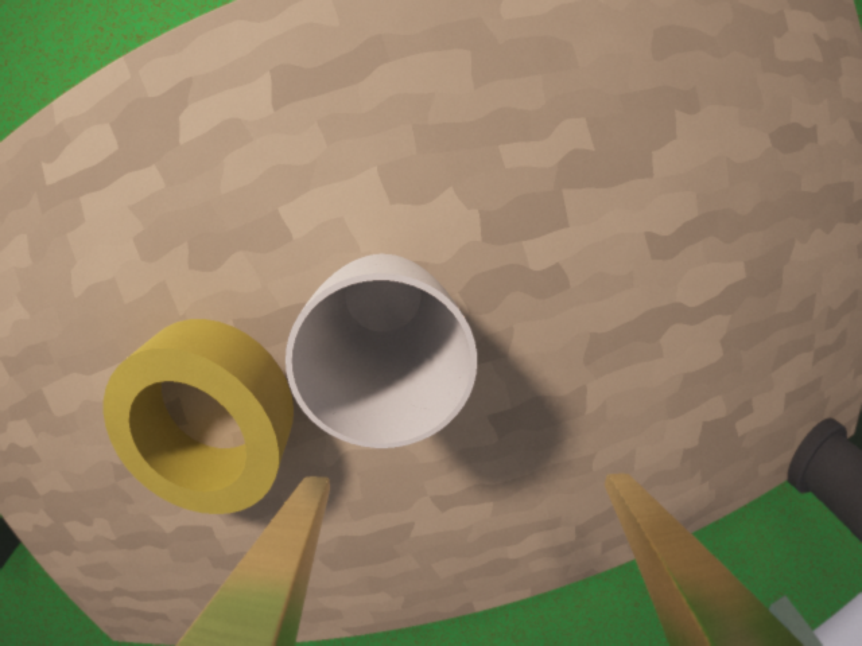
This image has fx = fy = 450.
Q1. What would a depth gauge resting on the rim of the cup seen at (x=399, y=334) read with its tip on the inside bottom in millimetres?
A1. 97 mm

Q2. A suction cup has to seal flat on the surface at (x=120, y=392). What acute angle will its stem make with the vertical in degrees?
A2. 0 deg

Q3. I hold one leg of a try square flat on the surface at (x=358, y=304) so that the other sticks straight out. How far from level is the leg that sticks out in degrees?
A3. 90 deg

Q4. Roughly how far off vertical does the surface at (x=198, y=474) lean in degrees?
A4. 0 deg

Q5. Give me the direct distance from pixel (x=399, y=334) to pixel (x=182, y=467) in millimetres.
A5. 166 mm

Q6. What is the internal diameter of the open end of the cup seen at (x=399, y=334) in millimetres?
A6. 66 mm

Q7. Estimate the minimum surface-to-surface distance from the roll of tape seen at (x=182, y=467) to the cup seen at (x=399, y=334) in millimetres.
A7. 47 mm

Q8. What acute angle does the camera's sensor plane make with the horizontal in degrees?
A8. 20 deg

